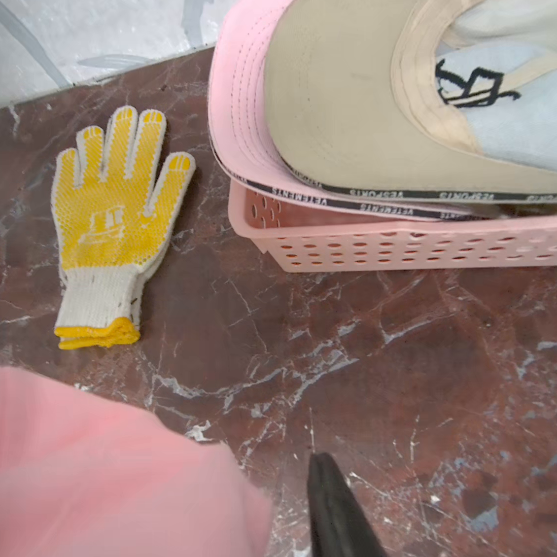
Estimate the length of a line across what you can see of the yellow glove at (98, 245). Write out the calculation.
Physical size ≈ 23.0 cm
Edges: (65, 348), (142, 114)
Apparent size = √((142 − 65)² + (348 − 114)²) = 246 px
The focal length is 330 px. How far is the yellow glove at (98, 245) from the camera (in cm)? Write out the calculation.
Depth = focal length × physical size ÷ apparent size = 330 × 23.0 ÷ 246 = 30.9 cm
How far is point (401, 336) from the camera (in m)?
0.227
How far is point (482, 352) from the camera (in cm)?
21.1
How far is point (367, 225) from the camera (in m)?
0.171
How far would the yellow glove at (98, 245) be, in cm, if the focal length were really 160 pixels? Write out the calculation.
Depth = focal length × physical size ÷ apparent size = 160 × 23.0 ÷ 246 = 15.0 cm
